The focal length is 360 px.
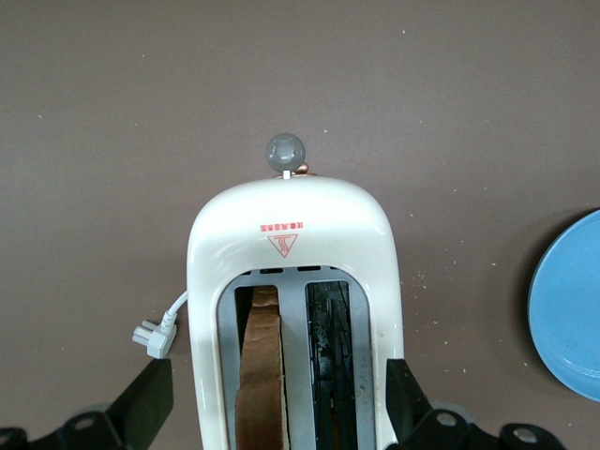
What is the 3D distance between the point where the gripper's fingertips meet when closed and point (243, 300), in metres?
0.065

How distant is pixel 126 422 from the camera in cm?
11.4

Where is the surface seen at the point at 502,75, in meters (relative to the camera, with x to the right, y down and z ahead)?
(0.193, -0.148, 0.348)

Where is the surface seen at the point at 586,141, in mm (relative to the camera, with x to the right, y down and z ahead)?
(276, -86, 351)

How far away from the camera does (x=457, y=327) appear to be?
37.3 centimetres

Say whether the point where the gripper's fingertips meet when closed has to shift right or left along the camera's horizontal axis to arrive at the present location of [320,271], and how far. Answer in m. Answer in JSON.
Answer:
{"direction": "right", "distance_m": 0.020}

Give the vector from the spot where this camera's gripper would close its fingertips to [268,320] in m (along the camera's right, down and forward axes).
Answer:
(-0.009, -0.010, 0.044)

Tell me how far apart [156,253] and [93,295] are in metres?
0.083

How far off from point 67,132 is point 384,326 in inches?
14.23

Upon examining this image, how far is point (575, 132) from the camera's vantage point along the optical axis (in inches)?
13.81

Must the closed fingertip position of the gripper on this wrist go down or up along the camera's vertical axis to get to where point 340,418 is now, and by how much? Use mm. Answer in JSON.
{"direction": "down", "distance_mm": 61}

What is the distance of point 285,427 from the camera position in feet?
0.582

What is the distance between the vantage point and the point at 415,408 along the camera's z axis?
0.372 ft

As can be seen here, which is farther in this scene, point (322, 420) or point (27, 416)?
point (27, 416)

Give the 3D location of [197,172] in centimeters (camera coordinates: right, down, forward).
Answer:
(-10.7, -5.7, 36.6)

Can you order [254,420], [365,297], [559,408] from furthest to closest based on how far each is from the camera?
1. [559,408]
2. [365,297]
3. [254,420]

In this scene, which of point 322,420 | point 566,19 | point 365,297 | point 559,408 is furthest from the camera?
point 559,408

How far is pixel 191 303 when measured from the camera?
213mm

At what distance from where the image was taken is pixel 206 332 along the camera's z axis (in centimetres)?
21.3

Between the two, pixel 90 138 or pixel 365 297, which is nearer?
pixel 365 297

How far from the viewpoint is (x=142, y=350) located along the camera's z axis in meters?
0.385

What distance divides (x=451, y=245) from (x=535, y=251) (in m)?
0.085

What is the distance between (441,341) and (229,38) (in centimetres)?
37.2

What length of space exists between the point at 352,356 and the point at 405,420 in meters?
0.097

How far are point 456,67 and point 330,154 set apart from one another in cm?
14.7

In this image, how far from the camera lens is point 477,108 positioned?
351mm

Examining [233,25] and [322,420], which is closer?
[322,420]
